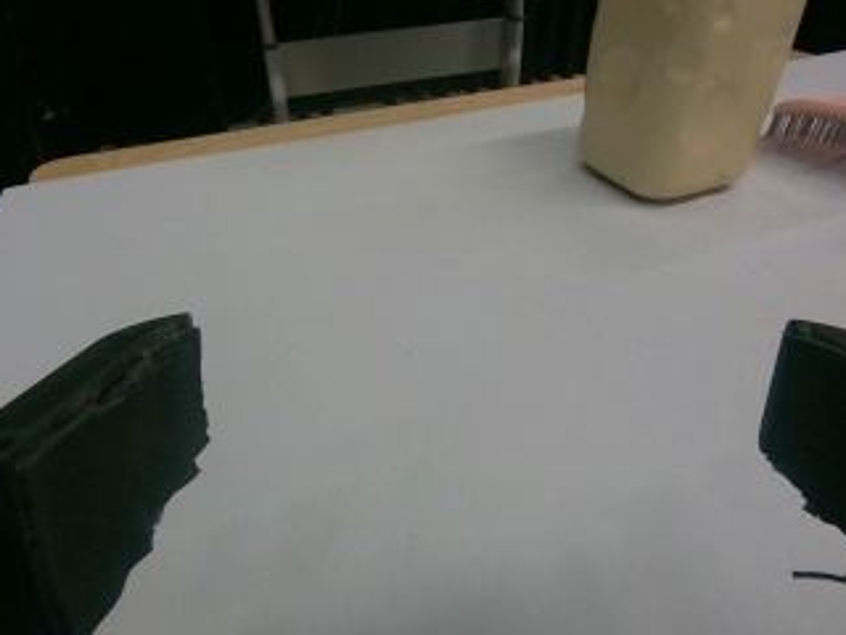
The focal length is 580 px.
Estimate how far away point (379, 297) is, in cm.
26.6
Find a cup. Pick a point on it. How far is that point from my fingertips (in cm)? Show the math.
Where the fingertips would meet: pixel (477, 356), depth ~ 11.4 cm
Cup: pixel (686, 91), depth ~ 28.8 cm
Forward = object depth - fingertip depth = 28.8 - 11.4 = 17.4 cm
Right of the fingertips ~ 12.0 cm
Down from the fingertips ~ -12.2 cm
Straight-line distance = sqrt(forward**2 + right**2 + down**2) = sqrt(17.4**2 + 12.0**2 + (-12.2)**2) = 24.4 cm
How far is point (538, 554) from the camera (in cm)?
16.7
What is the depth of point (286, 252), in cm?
29.8
